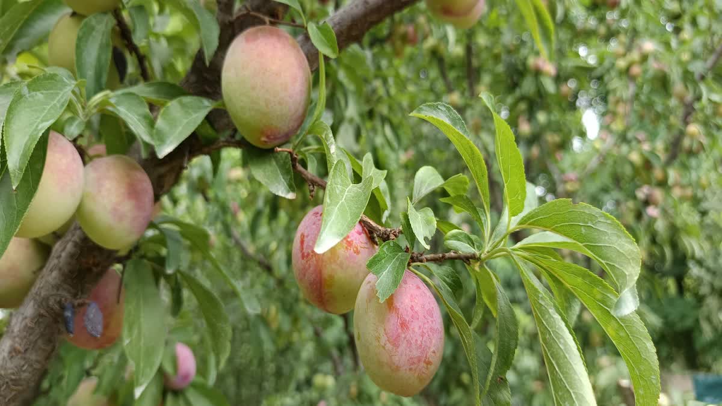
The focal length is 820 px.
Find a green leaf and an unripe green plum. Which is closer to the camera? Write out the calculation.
Green leaf: at (143, 323), depth: about 41.4 cm
Unripe green plum: at (398, 334), depth: about 30.8 cm
Depths: 30.8 < 41.4
Closer to the camera: unripe green plum
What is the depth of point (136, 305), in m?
0.42
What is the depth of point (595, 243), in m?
0.29
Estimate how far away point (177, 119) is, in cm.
36.2
